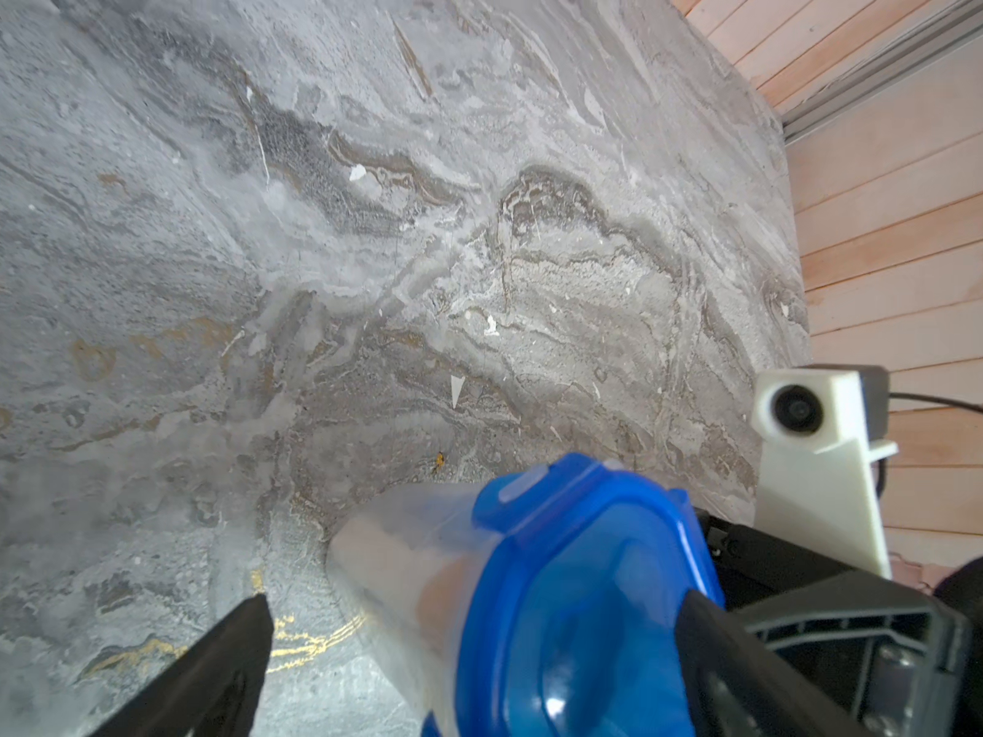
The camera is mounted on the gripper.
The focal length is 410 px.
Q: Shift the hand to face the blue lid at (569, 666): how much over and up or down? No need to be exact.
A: You'd go 25 mm right and 18 mm down.
